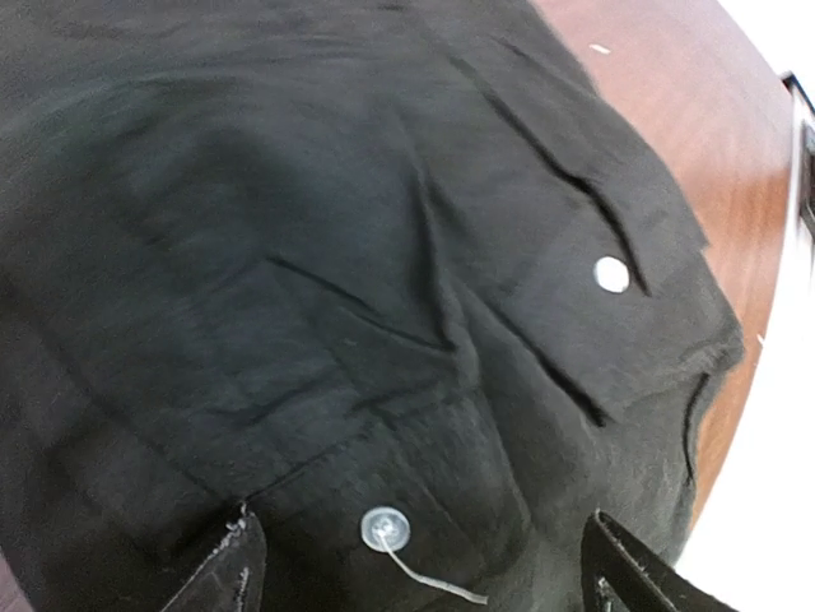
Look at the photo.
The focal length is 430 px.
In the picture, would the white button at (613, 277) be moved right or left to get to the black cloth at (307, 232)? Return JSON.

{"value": "left"}

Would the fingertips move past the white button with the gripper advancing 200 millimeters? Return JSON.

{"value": true}

